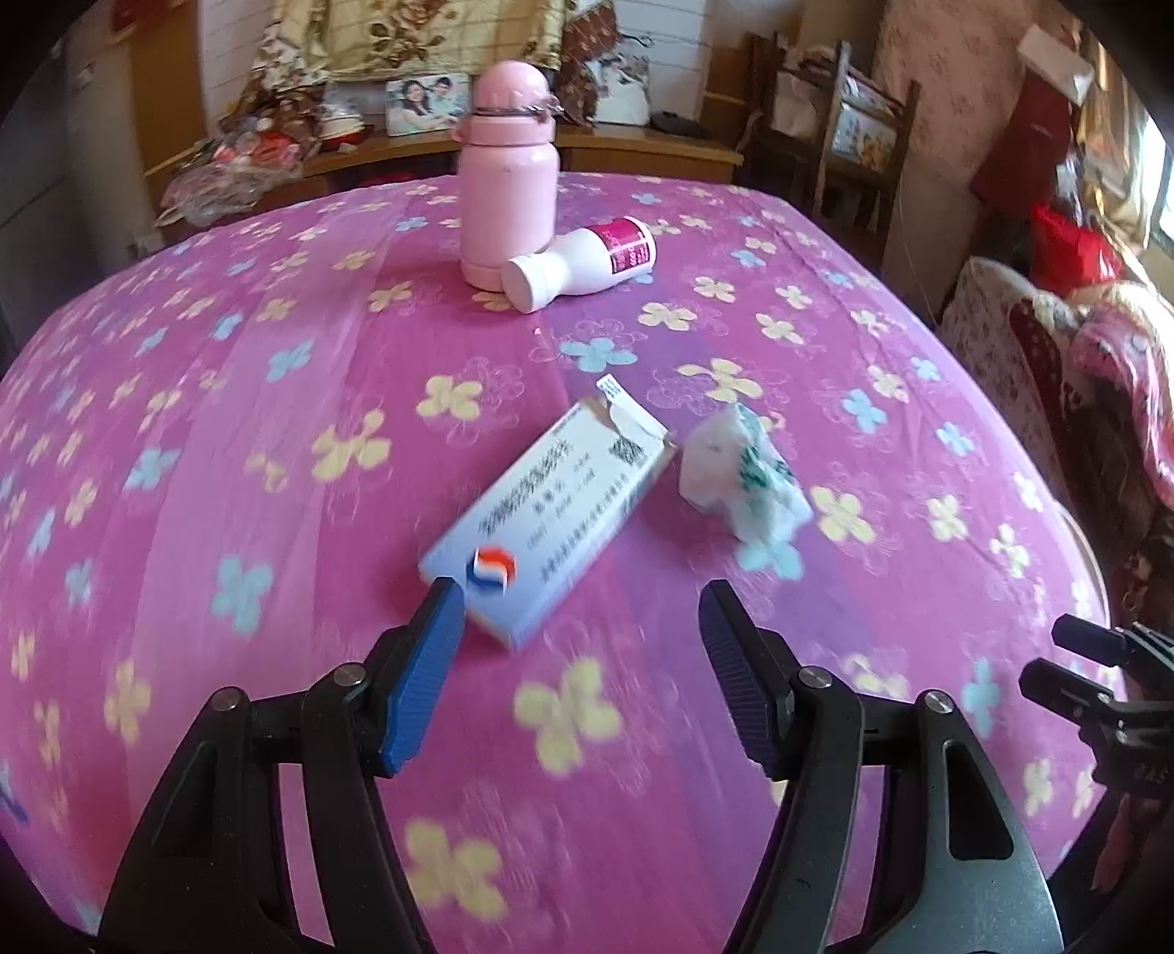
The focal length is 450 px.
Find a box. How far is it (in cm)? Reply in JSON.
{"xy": [523, 544], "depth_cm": 16.4}
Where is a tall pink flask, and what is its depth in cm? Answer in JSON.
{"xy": [507, 170], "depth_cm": 23.4}
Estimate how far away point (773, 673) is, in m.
0.08
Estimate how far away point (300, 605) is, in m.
0.16
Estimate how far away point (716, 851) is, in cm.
11.3
